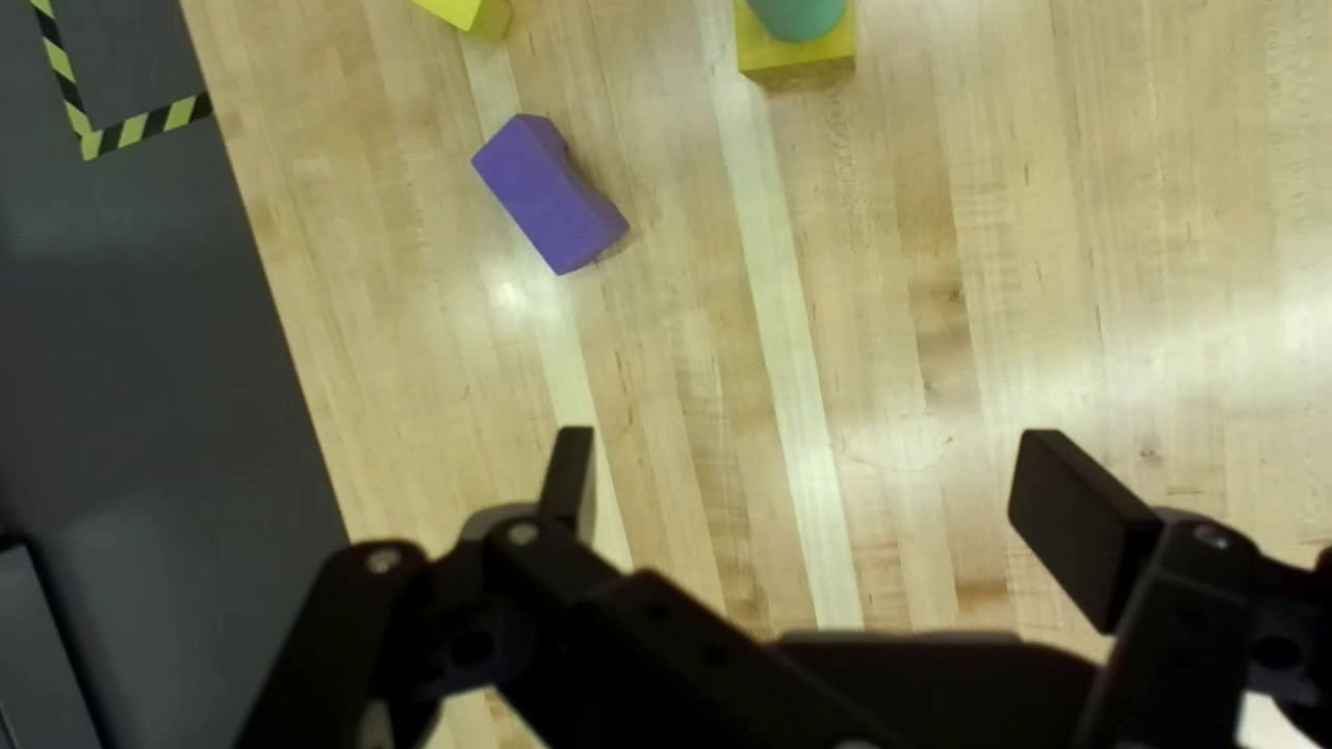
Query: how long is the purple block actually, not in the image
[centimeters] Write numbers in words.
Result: Eight centimetres.
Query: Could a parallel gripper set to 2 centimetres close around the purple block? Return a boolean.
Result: False
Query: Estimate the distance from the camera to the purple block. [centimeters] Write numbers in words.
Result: Thirty-nine centimetres.
